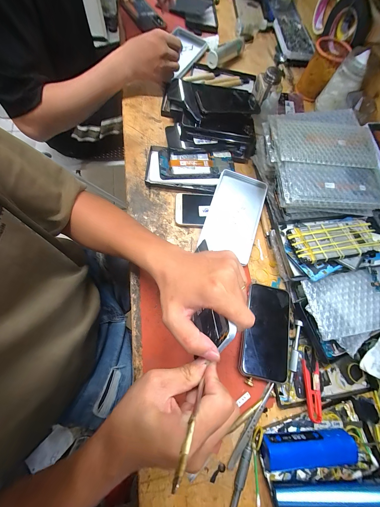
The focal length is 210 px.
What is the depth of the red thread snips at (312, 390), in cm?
33.3
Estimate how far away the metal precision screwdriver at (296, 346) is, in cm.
34.4
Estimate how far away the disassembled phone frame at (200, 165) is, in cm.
44.3
